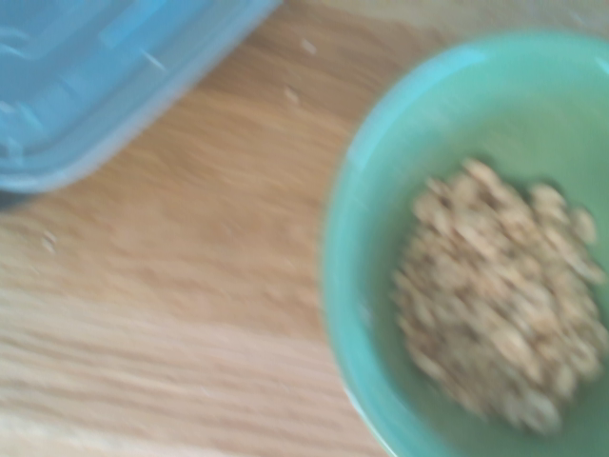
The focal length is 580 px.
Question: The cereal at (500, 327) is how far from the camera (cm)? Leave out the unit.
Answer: 24.5

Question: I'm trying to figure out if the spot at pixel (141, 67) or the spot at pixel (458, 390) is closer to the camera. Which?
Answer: spot at pixel (141, 67)

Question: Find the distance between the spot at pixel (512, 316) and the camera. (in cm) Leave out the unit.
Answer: 24.7

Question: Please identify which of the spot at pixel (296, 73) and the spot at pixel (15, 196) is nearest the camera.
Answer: spot at pixel (15, 196)

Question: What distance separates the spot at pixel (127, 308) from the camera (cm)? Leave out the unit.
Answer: 24.0

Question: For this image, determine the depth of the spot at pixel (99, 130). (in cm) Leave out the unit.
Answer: 19.5

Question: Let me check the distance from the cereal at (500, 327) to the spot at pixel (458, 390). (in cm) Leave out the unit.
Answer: 3.2

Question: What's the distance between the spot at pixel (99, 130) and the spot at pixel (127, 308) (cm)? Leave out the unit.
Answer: 8.0

